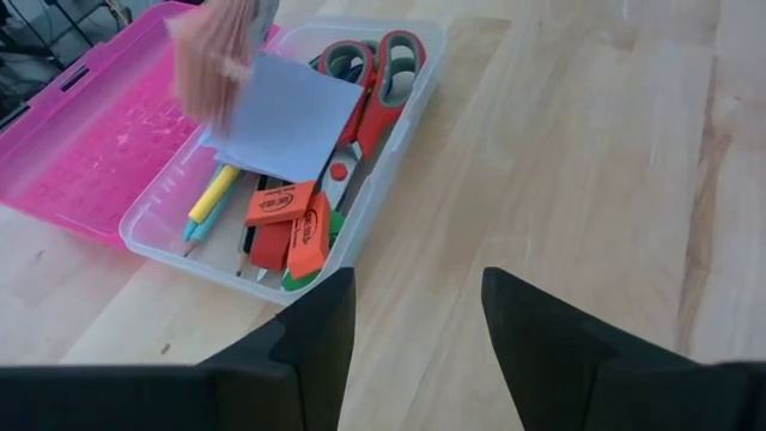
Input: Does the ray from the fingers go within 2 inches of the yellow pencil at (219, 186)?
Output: No.
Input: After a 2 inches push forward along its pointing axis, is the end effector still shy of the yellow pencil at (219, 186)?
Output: Yes.
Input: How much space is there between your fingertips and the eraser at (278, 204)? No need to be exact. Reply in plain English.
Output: Measured from the fingertips, the eraser at (278, 204) is 5 inches away.
